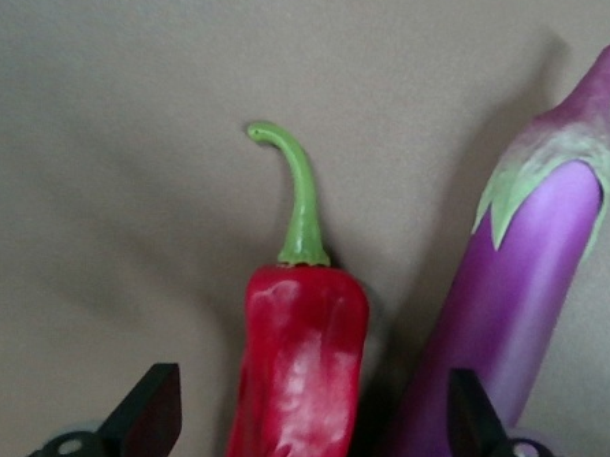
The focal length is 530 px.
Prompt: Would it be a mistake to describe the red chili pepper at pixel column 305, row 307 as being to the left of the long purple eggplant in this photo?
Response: No.

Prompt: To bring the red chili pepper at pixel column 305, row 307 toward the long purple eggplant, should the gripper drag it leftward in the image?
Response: No.

